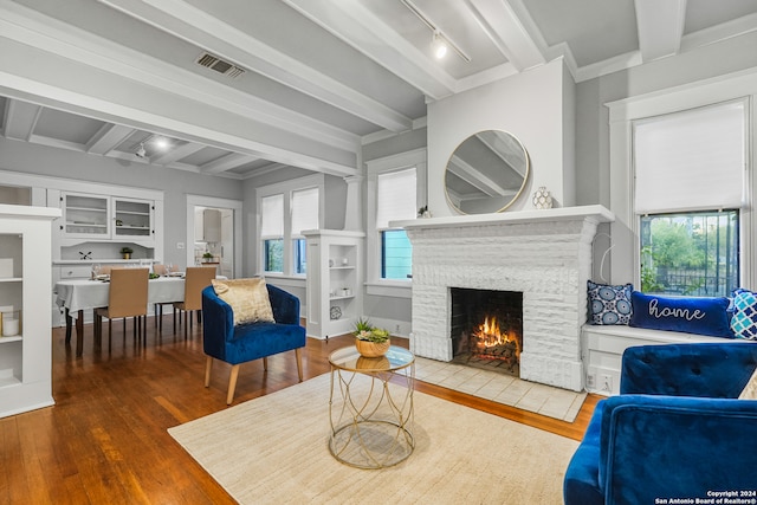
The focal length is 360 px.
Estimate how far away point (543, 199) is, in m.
3.129
